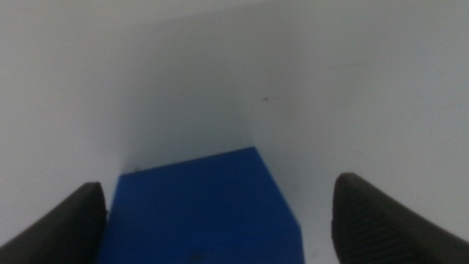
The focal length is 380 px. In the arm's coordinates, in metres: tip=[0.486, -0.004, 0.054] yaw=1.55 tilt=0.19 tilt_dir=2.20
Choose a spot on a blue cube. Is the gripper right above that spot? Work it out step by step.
Blue cube: pixel (197, 208)
Spot straight below the gripper: (223, 210)
Gap right in the picture ≈ -0.008 m
Gap up in the picture ≈ 0.001 m
Picture right, in the arm's axes = (cos(yaw), sin(yaw)) = (cos(1.55), sin(1.55)) = (0.021, 1.000)
Picture up, in the arm's axes = (-sin(yaw), cos(yaw)) = (-1.000, 0.021)
Move = gap right × picture right + gap up × picture up = -0.008 × (0.021, 1.000) + 0.001 × (-1.000, 0.021) = (-0.001, -0.008) m
Target = tip + move = (0.486, -0.004) + (-0.001, -0.008) = (0.485, -0.012) m
Distance to move = √((-0.001)² + (-0.008)²) = 0.008 m
Lined up (within 0.02 m)? 0.008 < 0.02, so yes
